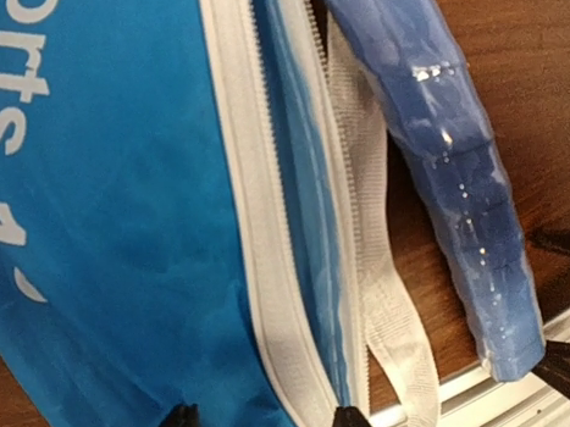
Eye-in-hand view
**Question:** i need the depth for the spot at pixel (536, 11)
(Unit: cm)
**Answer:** 12.5cm or so.

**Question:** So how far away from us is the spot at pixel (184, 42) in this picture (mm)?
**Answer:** 75mm, roughly.

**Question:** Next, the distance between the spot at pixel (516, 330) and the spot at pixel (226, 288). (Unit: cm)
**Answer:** Around 10.2cm.

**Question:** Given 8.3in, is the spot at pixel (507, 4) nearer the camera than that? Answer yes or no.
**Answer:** Yes

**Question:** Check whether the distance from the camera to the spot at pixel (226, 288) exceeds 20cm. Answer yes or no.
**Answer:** No

